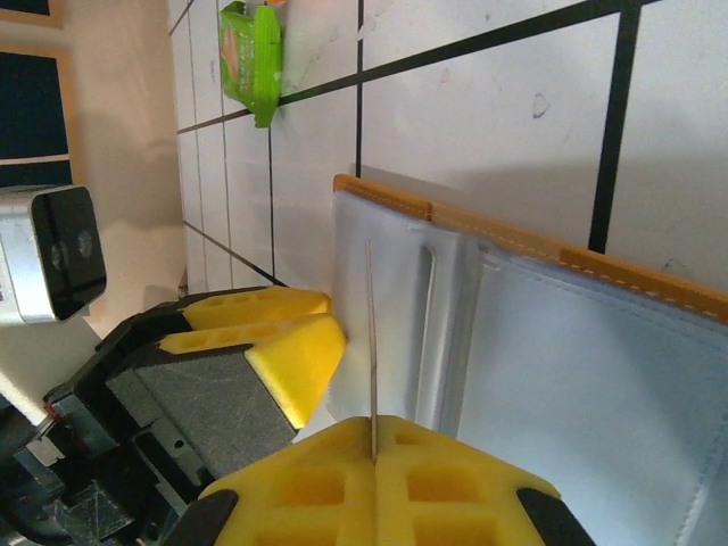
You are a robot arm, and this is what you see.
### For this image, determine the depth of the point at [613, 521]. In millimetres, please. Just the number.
87

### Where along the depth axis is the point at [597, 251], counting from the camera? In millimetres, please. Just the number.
93

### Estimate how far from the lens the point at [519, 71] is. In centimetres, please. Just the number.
10.5

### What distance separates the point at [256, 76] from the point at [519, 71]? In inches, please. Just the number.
5.9

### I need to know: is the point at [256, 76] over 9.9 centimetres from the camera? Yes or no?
Yes

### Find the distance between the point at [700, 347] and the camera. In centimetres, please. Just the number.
7.4

